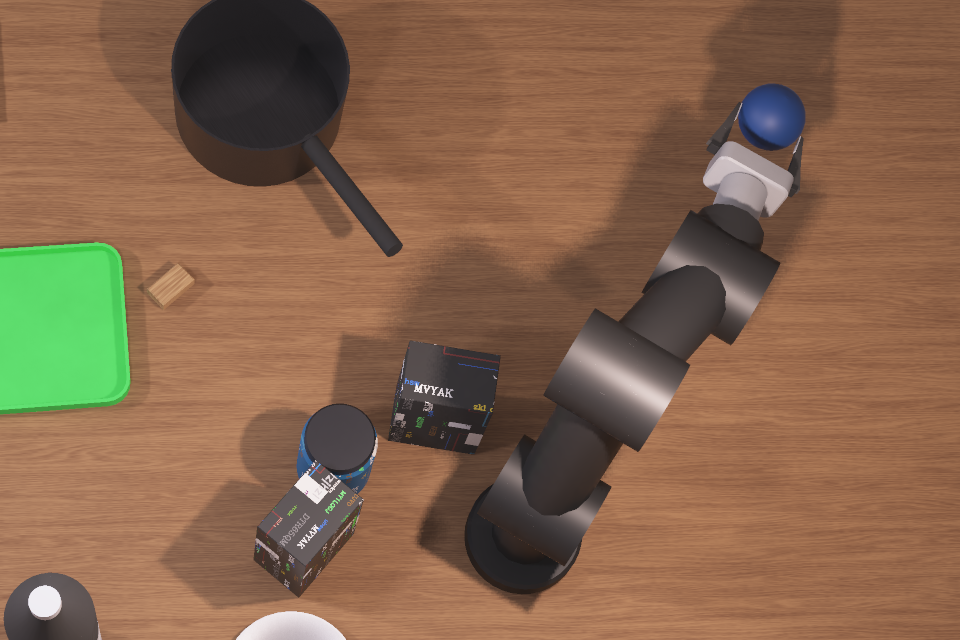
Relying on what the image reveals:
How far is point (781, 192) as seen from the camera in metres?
2.372

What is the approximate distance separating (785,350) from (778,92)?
13.76 inches

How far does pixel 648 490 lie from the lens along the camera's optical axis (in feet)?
8.410

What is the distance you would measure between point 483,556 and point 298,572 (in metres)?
0.223

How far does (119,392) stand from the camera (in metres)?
2.523

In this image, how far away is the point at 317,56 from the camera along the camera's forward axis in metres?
2.670

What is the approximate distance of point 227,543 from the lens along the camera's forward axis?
8.161ft

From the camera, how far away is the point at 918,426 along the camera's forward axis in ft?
8.616

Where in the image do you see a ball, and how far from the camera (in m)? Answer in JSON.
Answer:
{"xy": [771, 117], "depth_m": 2.420}

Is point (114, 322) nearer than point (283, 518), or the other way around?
point (283, 518)

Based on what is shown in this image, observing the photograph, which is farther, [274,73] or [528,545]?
[274,73]

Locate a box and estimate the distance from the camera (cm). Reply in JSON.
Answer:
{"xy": [307, 528], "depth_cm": 233.8}

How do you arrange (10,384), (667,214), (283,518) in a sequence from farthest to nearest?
1. (667,214)
2. (10,384)
3. (283,518)

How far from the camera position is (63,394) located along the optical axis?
8.250 feet

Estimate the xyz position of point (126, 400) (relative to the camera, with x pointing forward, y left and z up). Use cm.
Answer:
(252.4, 39.4, -9.0)

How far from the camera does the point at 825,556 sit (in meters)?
2.564

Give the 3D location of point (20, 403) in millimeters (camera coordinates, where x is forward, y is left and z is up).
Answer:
(2506, 508, -92)

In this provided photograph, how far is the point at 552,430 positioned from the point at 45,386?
2.044 feet

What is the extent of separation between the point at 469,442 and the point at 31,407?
1.584 ft
